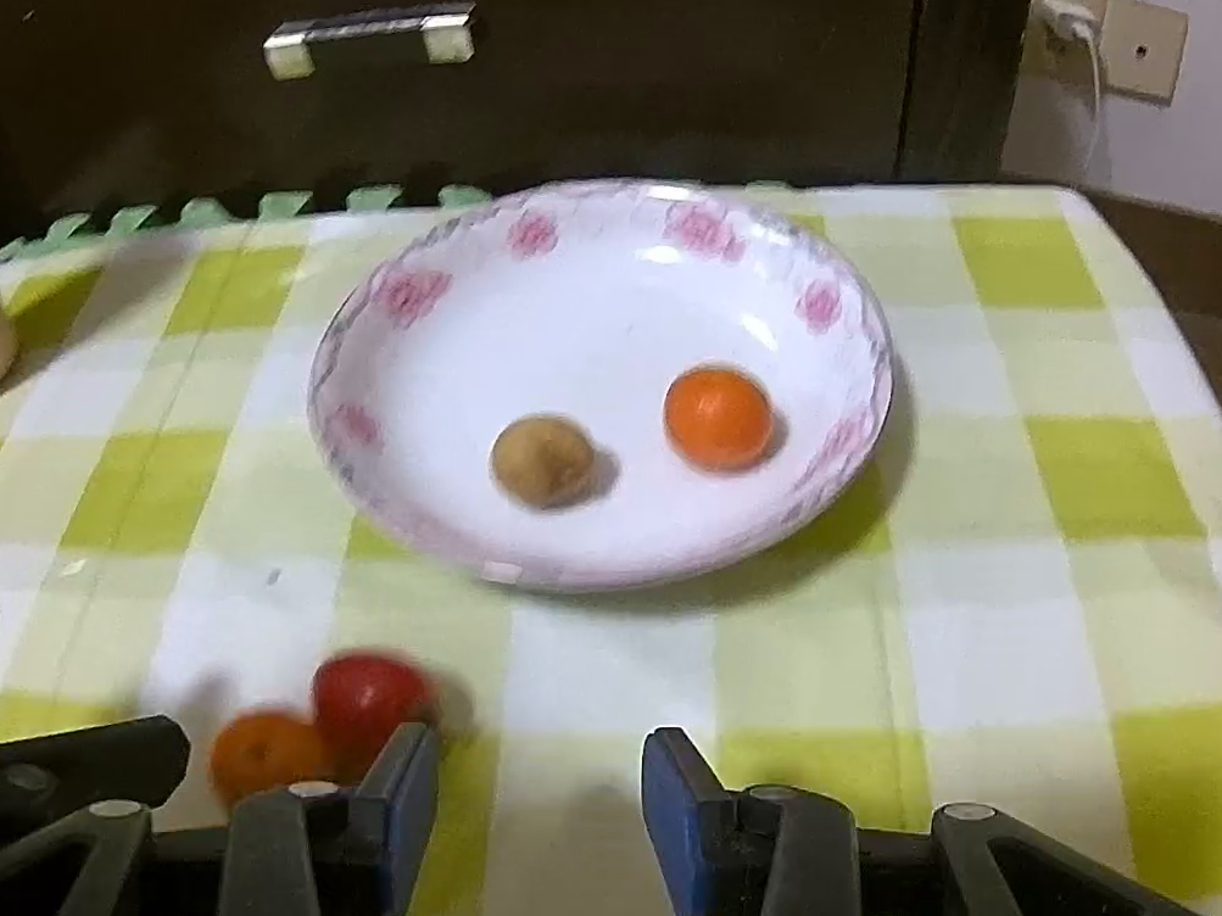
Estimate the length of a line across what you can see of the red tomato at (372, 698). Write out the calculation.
Physical size ≈ 3.0 cm
Opposite edges: (321, 735), (416, 667)
Size in pixels = √((416 − 321)² + (735 − 667)²) = 117 px
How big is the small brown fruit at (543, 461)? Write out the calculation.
Physical size ≈ 3.1 cm
Opposite edges: (491, 461), (596, 461)
Size in pixels = 596 − 491 = 105 px
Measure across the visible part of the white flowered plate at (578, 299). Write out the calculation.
Physical size ≈ 17.8 cm
Opposite edges: (308, 398), (891, 373)
Size in pixels = √((891 − 308)² + (398 − 373)²) = 584 px
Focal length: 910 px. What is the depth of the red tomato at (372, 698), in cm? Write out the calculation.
Depth = focal length × physical size / size in pixels = 910 × 3.0 / 117 = 23.3 cm
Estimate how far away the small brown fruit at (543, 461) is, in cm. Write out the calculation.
Depth = focal length × physical size / size in pixels = 910 × 3.1 / 105 = 26.9 cm
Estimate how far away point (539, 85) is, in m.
0.355
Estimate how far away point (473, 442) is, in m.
0.292
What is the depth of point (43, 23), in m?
0.343
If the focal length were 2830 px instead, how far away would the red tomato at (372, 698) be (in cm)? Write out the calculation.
Depth = focal length × physical size / size in pixels = 2830 × 3.0 / 117 = 72.6 cm
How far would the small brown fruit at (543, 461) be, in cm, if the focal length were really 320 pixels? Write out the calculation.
Depth = focal length × physical size / size in pixels = 320 × 3.1 / 105 = 9.4 cm
